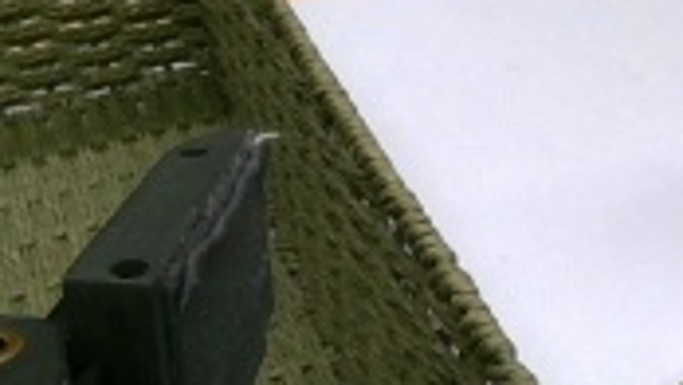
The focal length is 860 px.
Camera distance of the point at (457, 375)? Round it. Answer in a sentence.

In this image, the depth of the point at (457, 375) is roughly 0.19 m.

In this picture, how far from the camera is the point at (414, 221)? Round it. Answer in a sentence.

Seen from the camera, the point at (414, 221) lies at a depth of 0.19 m.

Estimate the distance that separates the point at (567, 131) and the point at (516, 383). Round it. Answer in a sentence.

As the crow flies, the point at (567, 131) to the point at (516, 383) is 0.27 m.

